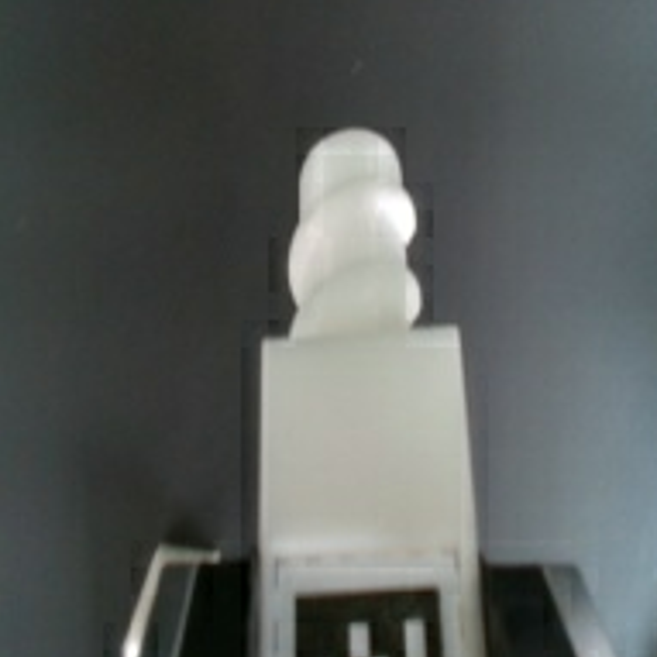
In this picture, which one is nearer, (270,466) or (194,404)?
(270,466)

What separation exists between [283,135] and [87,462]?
0.090m

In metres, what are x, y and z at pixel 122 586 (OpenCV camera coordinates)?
(-0.071, 0.050, 0.189)

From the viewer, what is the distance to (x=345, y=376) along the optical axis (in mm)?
83

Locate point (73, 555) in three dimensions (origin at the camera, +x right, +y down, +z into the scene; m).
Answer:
(-0.087, 0.044, 0.187)

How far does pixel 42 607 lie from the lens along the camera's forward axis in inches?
7.51

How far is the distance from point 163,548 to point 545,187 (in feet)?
0.457

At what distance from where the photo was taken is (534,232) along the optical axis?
16.5 centimetres

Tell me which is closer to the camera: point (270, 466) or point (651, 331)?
point (270, 466)

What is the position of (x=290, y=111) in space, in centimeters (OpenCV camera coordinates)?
(-1.1, -3.6, 16.0)

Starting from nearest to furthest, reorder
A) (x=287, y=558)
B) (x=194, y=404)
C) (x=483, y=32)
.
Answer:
(x=287, y=558)
(x=483, y=32)
(x=194, y=404)

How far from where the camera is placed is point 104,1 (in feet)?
0.513

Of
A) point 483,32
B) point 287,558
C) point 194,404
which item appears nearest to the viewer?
point 287,558

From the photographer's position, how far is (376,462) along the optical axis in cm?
8.1

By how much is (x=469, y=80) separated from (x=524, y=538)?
8.7cm

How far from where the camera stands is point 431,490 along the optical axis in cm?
8.0

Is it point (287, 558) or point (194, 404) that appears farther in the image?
point (194, 404)

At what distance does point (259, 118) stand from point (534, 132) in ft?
0.267

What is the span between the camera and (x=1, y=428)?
180 millimetres

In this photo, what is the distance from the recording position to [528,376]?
0.566 ft

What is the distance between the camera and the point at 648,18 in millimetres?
154

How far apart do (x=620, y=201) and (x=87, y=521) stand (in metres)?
0.180
